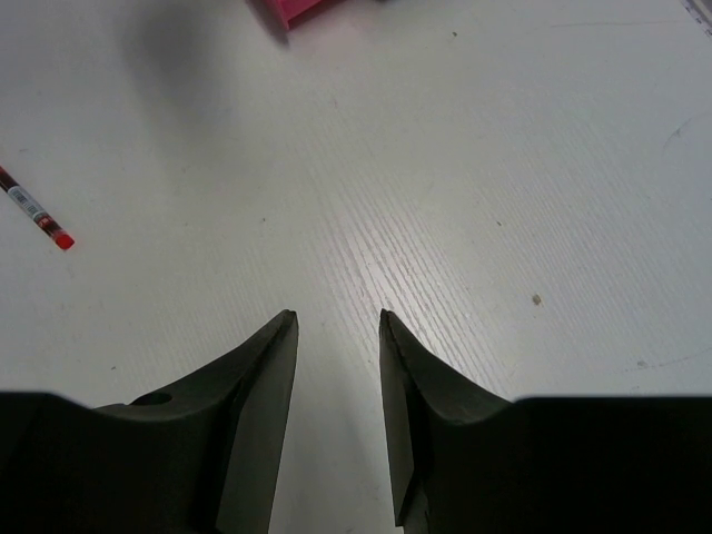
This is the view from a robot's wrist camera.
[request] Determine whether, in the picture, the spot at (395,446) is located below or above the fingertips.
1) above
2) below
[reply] 2
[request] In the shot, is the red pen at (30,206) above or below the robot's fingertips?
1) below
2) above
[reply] 2
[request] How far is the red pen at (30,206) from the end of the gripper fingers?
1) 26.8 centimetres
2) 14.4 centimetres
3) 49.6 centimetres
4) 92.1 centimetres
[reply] 1
